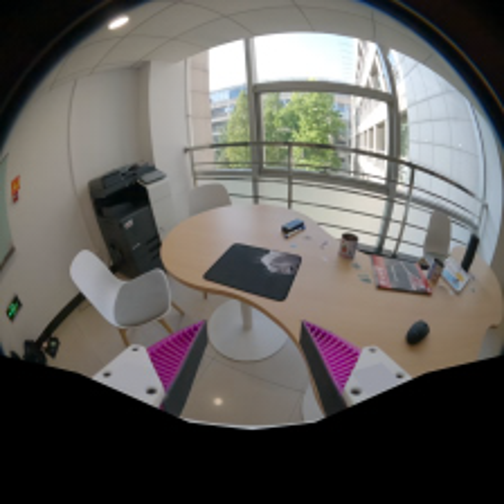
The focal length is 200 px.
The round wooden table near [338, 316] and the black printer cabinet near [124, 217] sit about 158.2 centimetres from each other.
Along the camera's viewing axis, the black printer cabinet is 132.5 centimetres out.
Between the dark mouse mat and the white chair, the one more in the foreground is the dark mouse mat.
